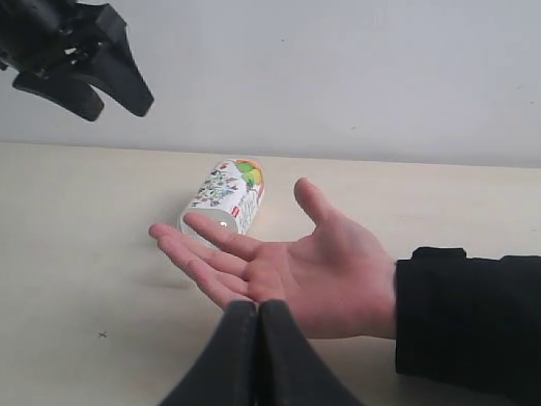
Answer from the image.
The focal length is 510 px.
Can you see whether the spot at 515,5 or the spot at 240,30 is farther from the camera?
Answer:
Looking at the spot at 515,5 and the spot at 240,30, the one further back is the spot at 240,30.
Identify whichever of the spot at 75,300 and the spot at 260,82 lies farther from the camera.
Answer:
Of the spot at 75,300 and the spot at 260,82, the one sitting further away is the spot at 260,82.
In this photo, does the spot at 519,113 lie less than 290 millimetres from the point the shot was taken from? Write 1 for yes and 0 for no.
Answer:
0
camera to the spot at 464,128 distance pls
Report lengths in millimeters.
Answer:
The distance between the lens and the spot at 464,128 is 663 millimetres.
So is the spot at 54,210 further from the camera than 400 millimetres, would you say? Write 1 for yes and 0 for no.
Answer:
1
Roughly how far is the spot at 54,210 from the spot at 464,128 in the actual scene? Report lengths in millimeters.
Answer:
Measured point to point, the spot at 54,210 and the spot at 464,128 are 541 millimetres apart.
